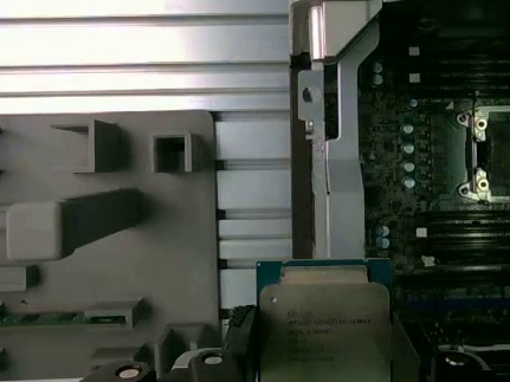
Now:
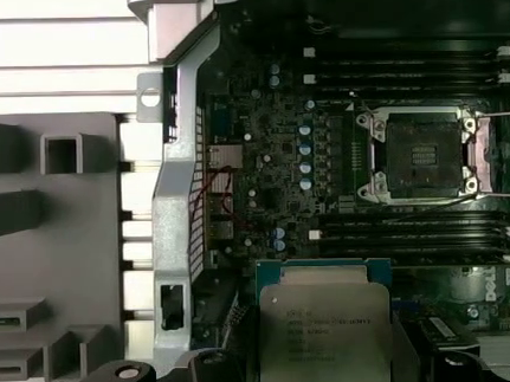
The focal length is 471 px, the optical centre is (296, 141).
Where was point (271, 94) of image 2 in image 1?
[372, 92]
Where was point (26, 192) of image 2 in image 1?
[126, 190]
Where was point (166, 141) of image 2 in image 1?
[327, 138]
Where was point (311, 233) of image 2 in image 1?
[419, 231]
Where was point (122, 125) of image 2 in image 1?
[218, 124]
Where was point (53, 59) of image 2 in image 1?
[148, 58]
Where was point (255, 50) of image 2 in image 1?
hidden
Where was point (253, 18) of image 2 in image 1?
hidden
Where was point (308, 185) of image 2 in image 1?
[412, 183]
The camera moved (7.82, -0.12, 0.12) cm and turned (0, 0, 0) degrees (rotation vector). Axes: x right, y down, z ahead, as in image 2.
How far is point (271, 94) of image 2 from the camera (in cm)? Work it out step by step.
Match in image 1: (372, 92)
Lens distortion: small
Without the rotation = (372, 92) rotated by (0, 0, 0) degrees = (372, 92)
Parallax in x = 372 - 271 = 101 px
Pixels from centre = 372 - 296 = 76 px
Depth = (focal length * move right - pixels from centre * move ahead) / parallax = (471 * 7.82 - 76 * 0.12) / 101 = (3683.22 - 9.12) / 101 = 3674.1 / 101 = 36.4 cm
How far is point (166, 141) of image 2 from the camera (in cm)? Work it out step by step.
Match in image 1: (327, 138)
Lens distortion: small
Without the rotation = (327, 138) rotated by (0, 0, 0) degrees = (327, 138)
Parallax in x = 327 - 166 = 161 px
Pixels from centre = 327 - 296 = 31 px
Depth = (focal length * move right - pixels from centre * move ahead) / parallax = (471 * 7.82 - 31 * 0.12) / 161 = (3683.22 - 3.72) / 161 = 3679.5 / 161 = 22.9 cm
